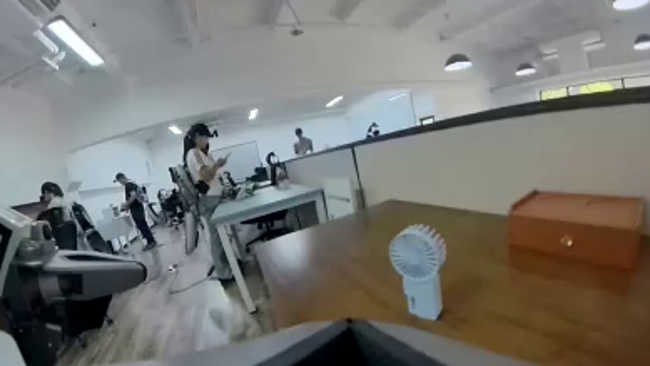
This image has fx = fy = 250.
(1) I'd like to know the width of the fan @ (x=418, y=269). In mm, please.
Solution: About 59 millimeters, judging by the image.
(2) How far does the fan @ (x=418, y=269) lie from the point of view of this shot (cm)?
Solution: About 31.7 centimeters.
